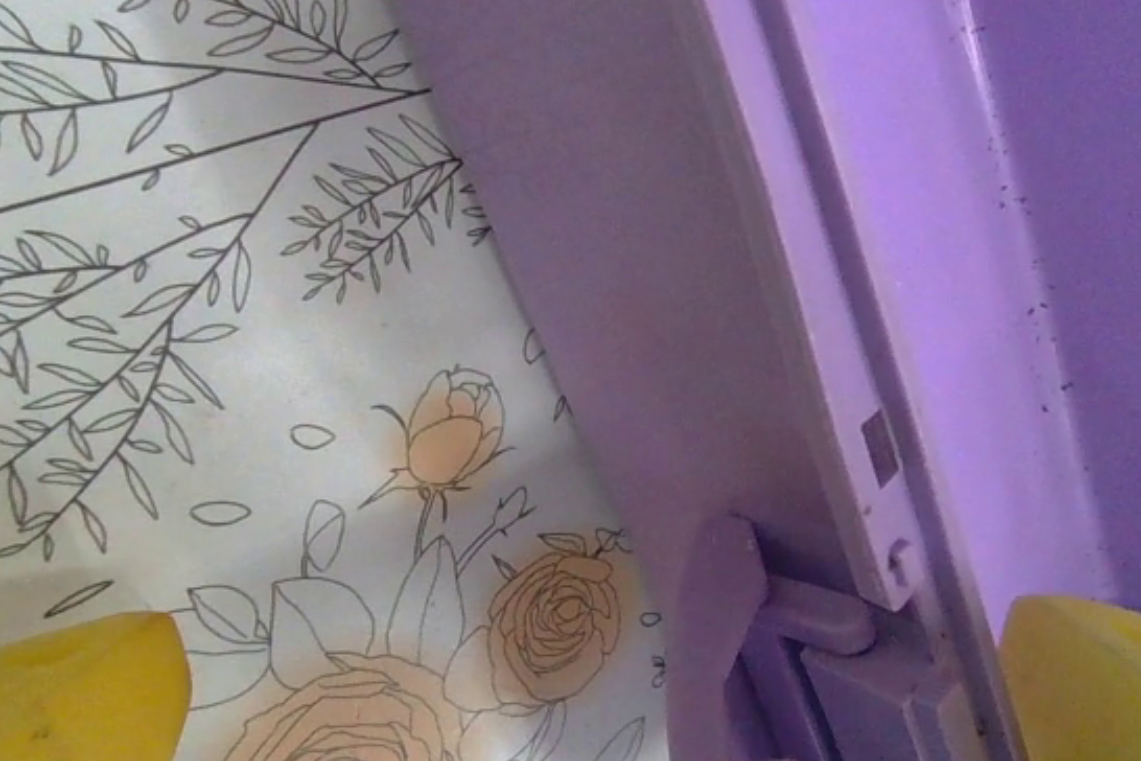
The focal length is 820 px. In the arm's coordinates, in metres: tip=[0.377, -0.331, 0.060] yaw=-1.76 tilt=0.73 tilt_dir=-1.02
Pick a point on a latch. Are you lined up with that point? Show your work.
Latch: at (767, 649)
Going straight down, the gripper lands at: (591, 644)
Offset right in the image: about 0.015 m
Offset up in the image: about -0.001 m
Image right, in the arm's axes = (cos(yaw), sin(yaw)) = (cos(-1.76), sin(-1.76)) = (-0.188, -0.982)
Image up, in the arm's axes = (-sin(yaw), cos(yaw)) = (0.982, -0.188)
Move = offset right * image right + offset up * image up = 0.015 * (-0.188, -0.982) + (-0.001) * (0.982, -0.188) = (-0.004, -0.015) m
Target = tip + move = (0.377, -0.331) + (-0.004, -0.015) = (0.373, -0.346) m
Length of the move = sqrt((-0.004)^2 + (-0.015)^2) = 0.016 m
Lined up (within 0.02 m)? 0.016 < 0.02, so yes
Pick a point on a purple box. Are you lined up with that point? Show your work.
Purple box: at (987, 157)
Going straight down, the gripper lands at: (591, 644)
Offset right in the image: about 0.141 m
Offset up in the image: about 0.080 m
Image right, in the arm's axes = (cos(yaw), sin(yaw)) = (cos(-1.76), sin(-1.76)) = (-0.188, -0.982)
Image up, in the arm's axes = (-sin(yaw), cos(yaw)) = (0.982, -0.188)
Move = offset right * image right + offset up * image up = 0.141 * (-0.188, -0.982) + 0.080 * (0.982, -0.188) = (0.052, -0.154) m
Target = tip + move = (0.377, -0.331) + (0.052, -0.154) = (0.429, -0.485) m
Length of the move = sqrt(0.052^2 + (-0.154)^2) = 0.163 m
Lined up (within 0.02 m)? 0.163 >= 0.02, so no
